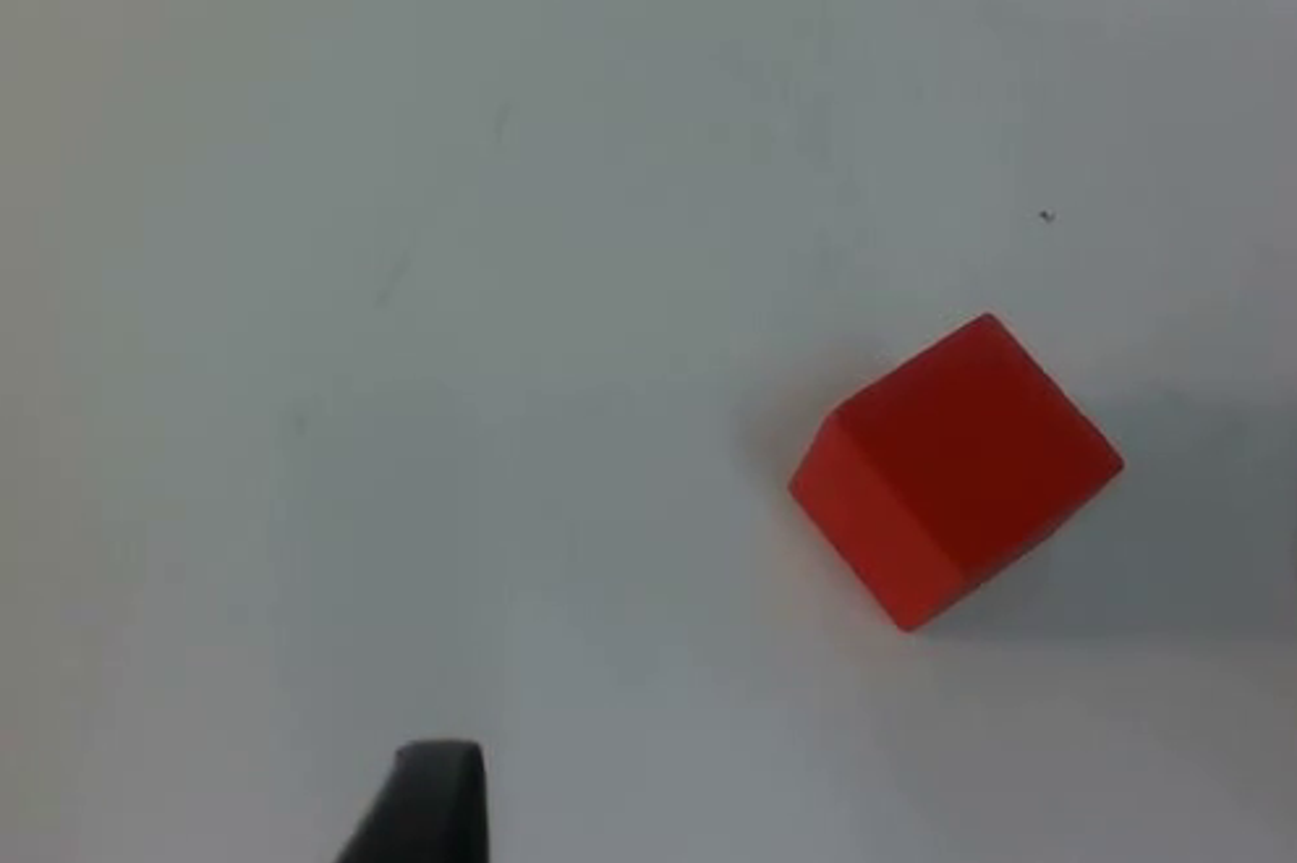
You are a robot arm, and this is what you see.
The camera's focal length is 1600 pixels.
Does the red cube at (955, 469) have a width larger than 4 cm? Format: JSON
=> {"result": true}
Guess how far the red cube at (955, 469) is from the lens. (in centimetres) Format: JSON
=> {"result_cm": 36.3}
